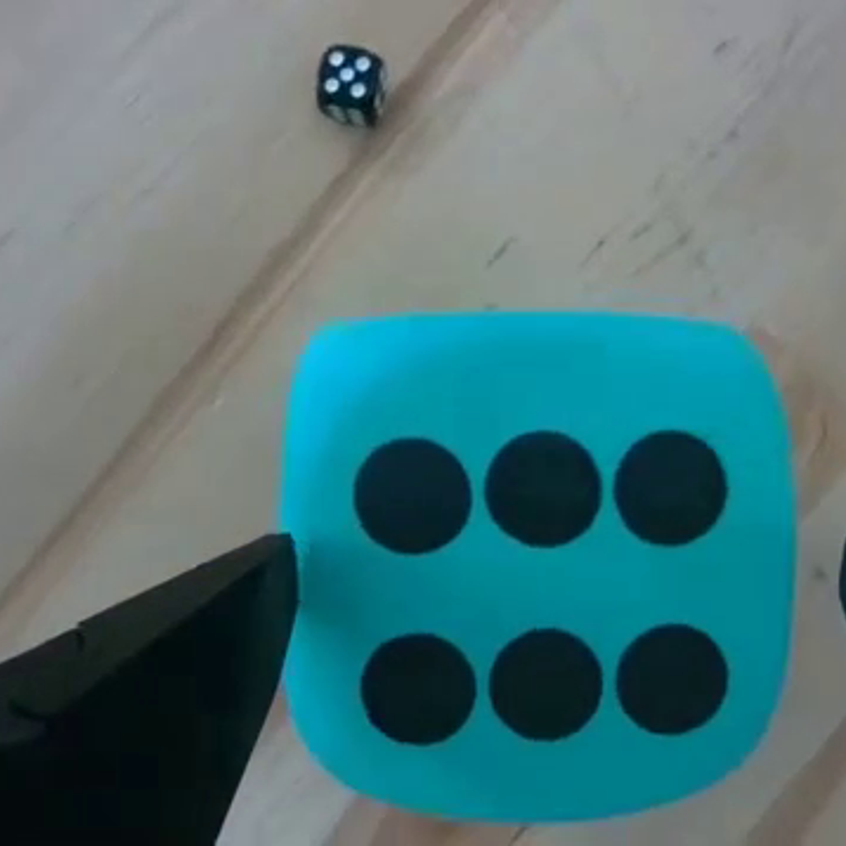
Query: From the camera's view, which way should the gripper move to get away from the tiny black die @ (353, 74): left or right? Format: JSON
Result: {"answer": "right"}
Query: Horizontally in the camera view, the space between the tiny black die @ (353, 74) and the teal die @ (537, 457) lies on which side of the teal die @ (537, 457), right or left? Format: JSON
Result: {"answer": "left"}
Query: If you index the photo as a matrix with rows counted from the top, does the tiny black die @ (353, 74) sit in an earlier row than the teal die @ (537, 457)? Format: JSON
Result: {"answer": "yes"}
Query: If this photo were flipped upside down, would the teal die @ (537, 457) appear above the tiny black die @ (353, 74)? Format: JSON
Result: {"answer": "yes"}
